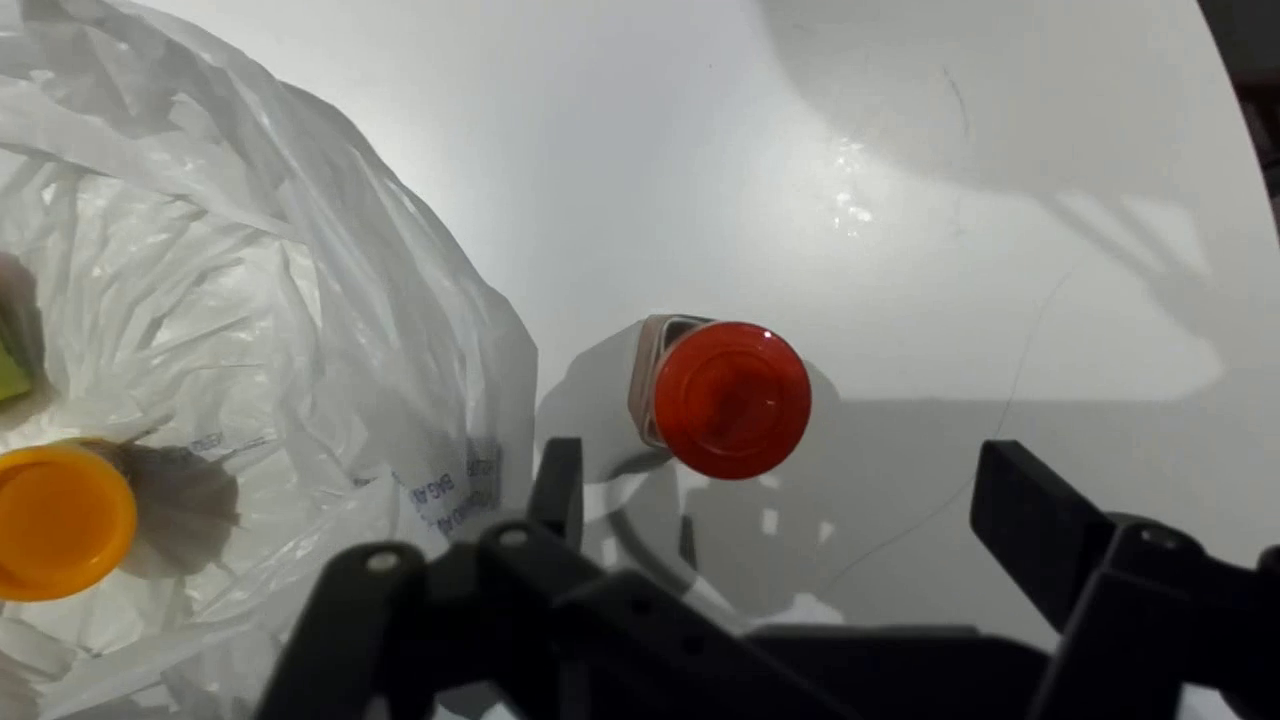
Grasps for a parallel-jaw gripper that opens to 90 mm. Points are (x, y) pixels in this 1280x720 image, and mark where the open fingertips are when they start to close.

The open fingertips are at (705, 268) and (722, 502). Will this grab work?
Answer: Yes

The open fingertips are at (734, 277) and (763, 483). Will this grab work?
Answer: Yes

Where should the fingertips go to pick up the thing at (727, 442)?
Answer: [[654, 474], [777, 301]]

